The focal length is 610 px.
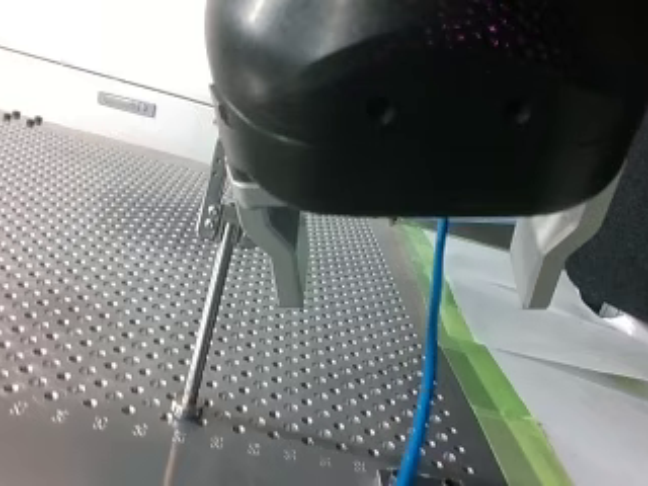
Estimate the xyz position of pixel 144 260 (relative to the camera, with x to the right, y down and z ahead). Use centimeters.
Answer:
(-15.3, 1.5, 54.0)

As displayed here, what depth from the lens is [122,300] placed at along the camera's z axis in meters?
0.459

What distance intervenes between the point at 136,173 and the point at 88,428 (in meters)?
0.522

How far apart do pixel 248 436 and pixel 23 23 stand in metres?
1.256

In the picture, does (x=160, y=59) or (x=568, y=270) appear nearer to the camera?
(x=568, y=270)

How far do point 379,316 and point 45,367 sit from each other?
0.939ft

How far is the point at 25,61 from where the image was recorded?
4.396ft

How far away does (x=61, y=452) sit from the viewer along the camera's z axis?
298 millimetres

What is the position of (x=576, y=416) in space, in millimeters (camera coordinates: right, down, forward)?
(200, 138, 474)

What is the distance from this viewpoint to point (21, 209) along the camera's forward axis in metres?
0.575

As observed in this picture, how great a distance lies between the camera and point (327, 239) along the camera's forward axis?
0.743m

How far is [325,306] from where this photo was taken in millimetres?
548

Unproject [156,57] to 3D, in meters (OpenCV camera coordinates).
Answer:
(-0.350, -0.390, 1.344)

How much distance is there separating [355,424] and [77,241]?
0.301m

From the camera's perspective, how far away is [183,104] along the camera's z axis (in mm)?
1371

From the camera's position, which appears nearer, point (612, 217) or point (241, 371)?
point (241, 371)

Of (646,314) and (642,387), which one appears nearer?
(642,387)

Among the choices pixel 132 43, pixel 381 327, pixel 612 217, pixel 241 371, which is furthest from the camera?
pixel 132 43

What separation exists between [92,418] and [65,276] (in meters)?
0.173

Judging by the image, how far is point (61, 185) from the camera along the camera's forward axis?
26.40 inches

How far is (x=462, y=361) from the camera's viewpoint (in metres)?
0.514

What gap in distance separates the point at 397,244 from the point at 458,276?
0.325 feet

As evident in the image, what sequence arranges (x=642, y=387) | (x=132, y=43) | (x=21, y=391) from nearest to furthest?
(x=21, y=391) < (x=642, y=387) < (x=132, y=43)
